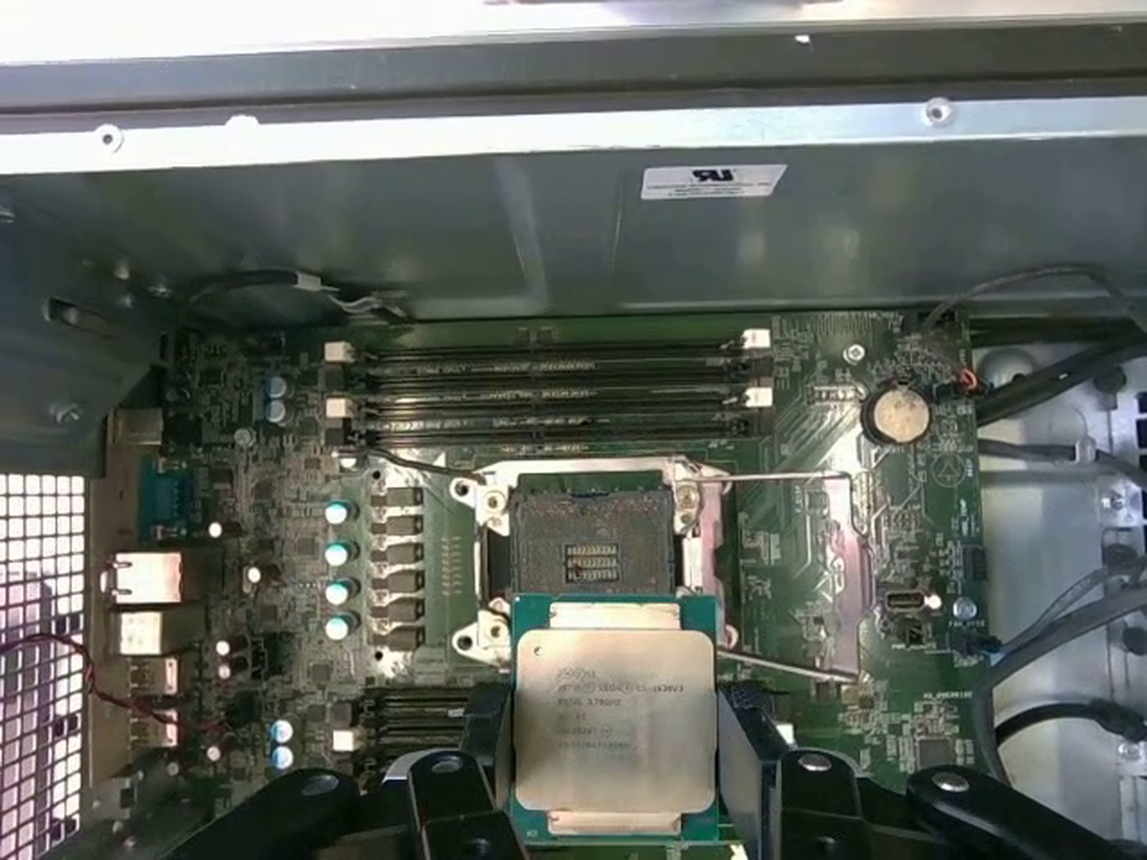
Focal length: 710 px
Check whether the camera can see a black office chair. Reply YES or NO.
NO
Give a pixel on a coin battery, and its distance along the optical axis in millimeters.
(893, 412), 256 mm
